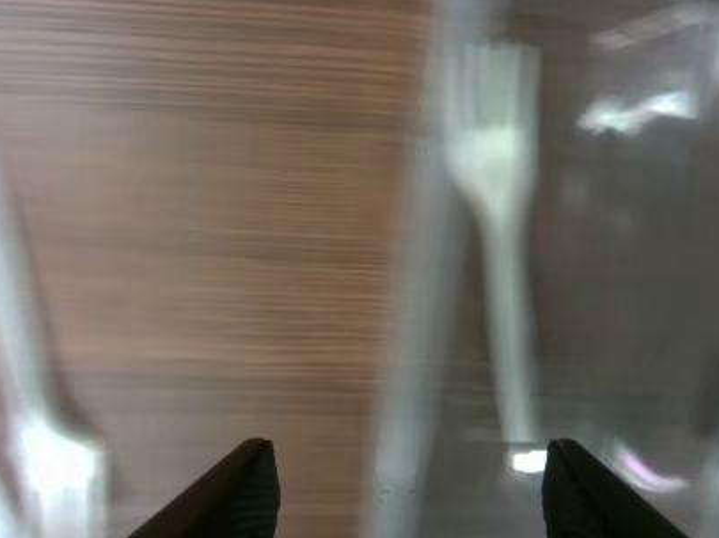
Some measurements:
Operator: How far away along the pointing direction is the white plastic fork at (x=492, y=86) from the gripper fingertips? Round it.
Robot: 16 centimetres
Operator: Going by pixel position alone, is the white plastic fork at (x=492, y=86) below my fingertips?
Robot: No
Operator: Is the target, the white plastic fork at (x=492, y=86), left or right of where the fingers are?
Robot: Right
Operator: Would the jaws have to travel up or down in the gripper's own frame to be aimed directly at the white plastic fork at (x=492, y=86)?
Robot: Up
